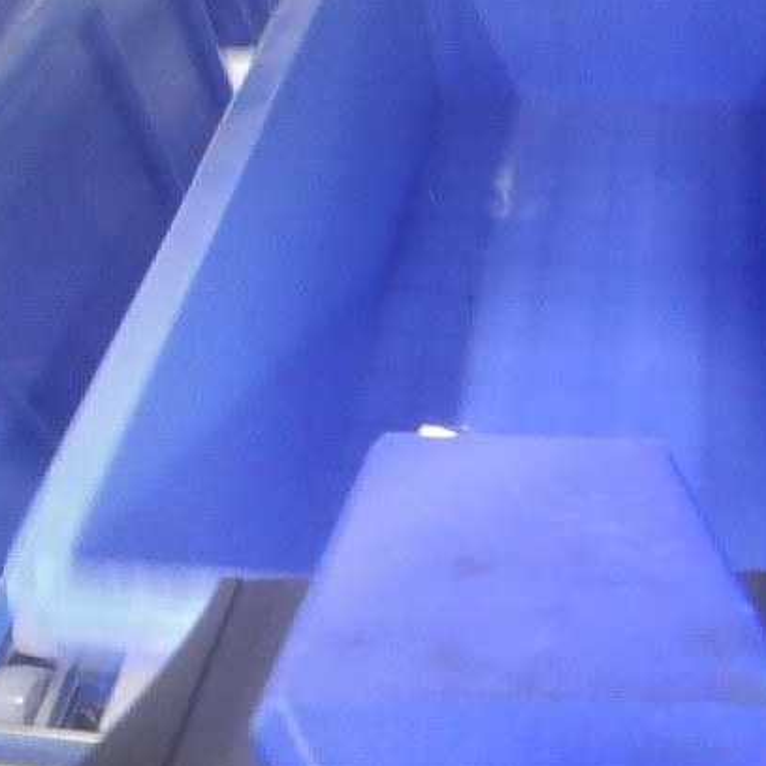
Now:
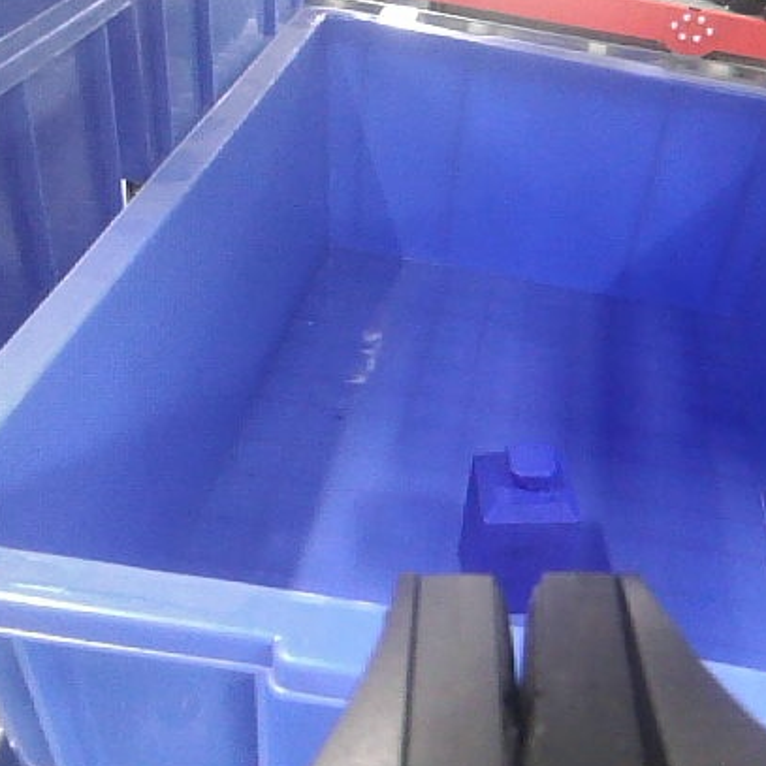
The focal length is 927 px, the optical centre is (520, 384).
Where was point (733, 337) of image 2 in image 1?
out of view
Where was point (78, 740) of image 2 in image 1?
hidden
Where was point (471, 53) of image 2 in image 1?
out of view
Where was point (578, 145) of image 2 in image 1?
out of view
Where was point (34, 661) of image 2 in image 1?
hidden
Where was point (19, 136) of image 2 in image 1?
[105, 58]
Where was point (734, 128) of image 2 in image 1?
out of view
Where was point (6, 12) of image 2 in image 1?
out of view
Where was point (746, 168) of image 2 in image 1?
out of view
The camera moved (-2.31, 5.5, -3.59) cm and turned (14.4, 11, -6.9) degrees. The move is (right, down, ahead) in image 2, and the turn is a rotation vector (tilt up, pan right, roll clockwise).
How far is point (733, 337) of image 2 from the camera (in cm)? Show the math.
In image 1: out of view, so can't triangulate
Depth ≈ 66.9 cm
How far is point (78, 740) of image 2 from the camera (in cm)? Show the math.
In image 1: hidden, so can't triangulate
Depth ≈ 30.3 cm
